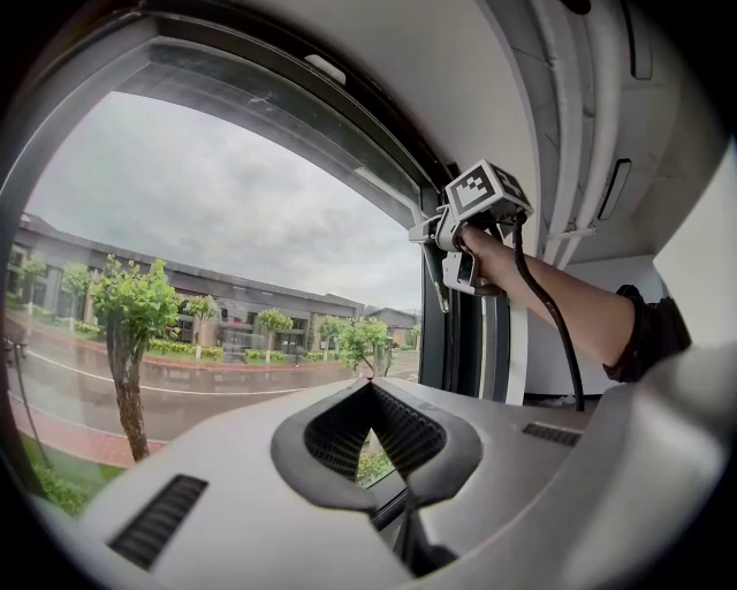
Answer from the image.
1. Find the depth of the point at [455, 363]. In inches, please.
The point at [455, 363] sits about 13.3 inches away.
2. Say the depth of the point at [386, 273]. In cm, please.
The camera is 37.0 centimetres from the point at [386, 273].
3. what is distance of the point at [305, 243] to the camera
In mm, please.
Roughly 259 millimetres from the viewpoint.
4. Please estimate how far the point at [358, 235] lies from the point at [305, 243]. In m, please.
About 0.109 metres.
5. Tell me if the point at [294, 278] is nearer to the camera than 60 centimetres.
yes
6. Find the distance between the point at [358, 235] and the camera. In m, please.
I'd say 0.326 metres.
